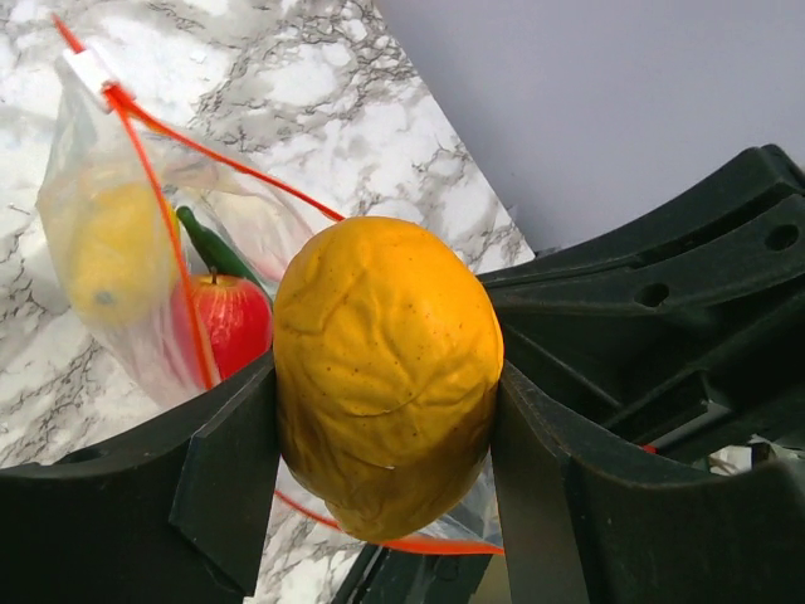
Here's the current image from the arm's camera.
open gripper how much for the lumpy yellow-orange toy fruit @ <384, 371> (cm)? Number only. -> 5.5
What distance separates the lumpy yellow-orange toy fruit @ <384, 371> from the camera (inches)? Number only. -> 4.4
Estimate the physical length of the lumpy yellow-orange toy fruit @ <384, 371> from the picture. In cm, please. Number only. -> 8.3
